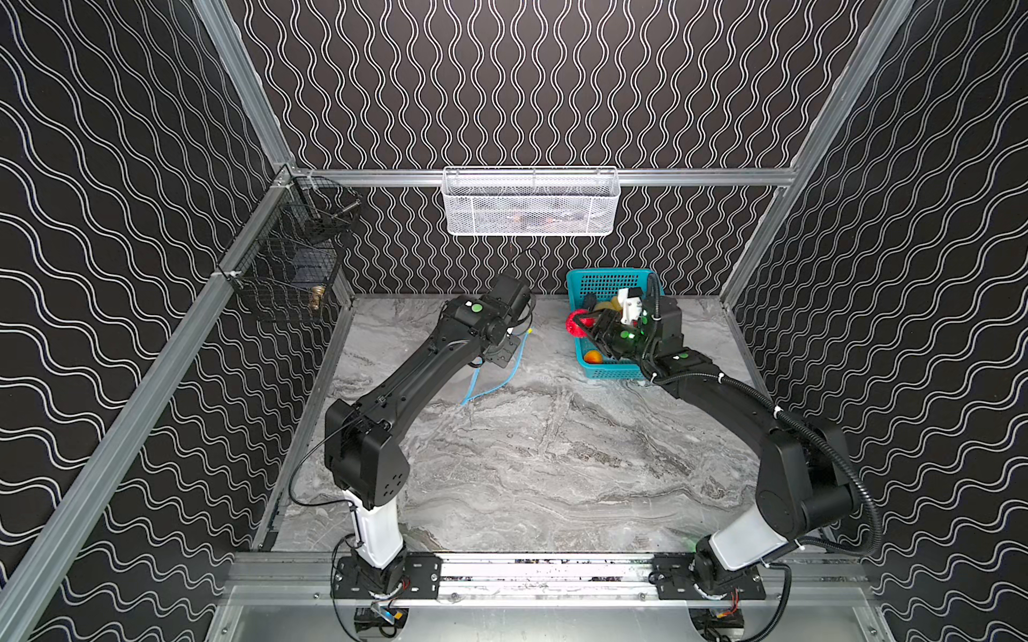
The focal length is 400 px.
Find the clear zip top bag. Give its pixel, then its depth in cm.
(490, 376), 106.1 cm
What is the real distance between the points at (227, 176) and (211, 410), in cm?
44.4
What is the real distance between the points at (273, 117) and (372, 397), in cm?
73.8
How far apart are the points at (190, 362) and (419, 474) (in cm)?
47.5
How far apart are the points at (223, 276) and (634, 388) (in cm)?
91.5
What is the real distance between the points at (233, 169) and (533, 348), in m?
0.771
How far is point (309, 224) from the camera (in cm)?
94.8
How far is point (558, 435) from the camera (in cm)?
94.7
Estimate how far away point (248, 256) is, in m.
0.761
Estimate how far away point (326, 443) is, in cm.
49.3
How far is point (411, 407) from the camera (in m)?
0.578
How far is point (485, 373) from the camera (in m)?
1.068
